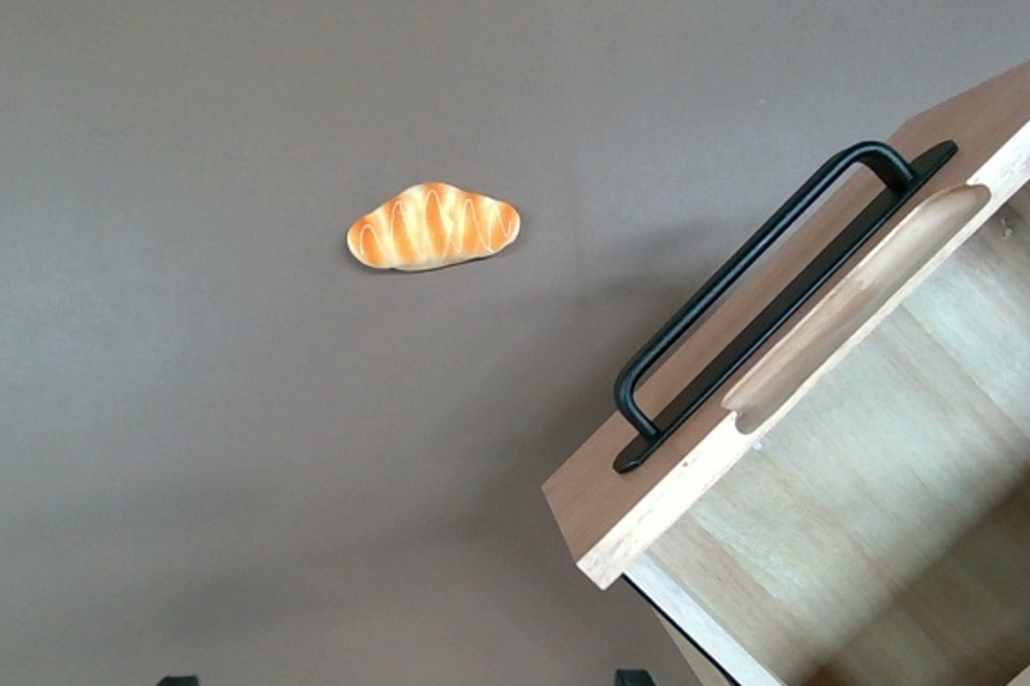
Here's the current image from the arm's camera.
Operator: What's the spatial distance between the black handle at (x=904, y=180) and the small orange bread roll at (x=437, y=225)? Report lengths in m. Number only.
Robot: 0.326
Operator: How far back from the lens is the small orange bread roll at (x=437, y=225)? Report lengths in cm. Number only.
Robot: 55.1
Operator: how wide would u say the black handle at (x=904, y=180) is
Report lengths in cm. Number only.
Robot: 3.7
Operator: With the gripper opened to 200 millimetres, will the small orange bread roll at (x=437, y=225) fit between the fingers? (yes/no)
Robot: yes
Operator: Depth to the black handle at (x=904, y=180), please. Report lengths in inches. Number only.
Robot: 12.2
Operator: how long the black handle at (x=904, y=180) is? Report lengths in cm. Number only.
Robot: 16.5
